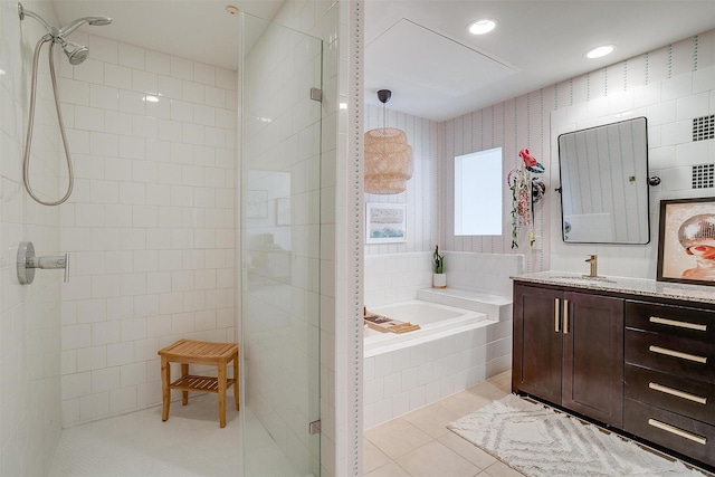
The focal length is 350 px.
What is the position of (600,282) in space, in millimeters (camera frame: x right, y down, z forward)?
(1670, 299, 2424)

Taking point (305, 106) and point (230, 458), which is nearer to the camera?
point (305, 106)

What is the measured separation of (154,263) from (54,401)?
965mm

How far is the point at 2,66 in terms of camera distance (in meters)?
1.16

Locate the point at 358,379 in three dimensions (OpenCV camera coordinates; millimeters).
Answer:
(2, 628, 1574)

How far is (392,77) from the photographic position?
294 cm

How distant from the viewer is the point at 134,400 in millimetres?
2484

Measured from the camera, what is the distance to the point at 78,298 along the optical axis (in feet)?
7.60

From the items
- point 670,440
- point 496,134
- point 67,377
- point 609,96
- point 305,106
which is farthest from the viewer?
point 496,134

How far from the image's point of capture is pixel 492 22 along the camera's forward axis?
2.19m

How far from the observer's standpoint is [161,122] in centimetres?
256

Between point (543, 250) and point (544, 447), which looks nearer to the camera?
point (544, 447)

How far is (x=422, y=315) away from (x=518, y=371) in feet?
3.62

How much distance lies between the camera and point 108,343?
240 cm

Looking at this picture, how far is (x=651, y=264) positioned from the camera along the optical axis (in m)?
2.54

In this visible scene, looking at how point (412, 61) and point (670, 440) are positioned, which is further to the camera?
point (412, 61)

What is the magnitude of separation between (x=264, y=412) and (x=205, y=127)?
2127mm

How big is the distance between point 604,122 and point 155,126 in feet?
11.2

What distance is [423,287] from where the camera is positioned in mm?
3951

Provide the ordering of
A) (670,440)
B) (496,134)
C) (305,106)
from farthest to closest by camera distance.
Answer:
(496,134) → (670,440) → (305,106)

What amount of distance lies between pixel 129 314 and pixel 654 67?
413 cm

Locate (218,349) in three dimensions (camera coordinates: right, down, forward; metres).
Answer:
(-0.96, 0.76, 2.43)

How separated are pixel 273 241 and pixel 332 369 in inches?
24.6
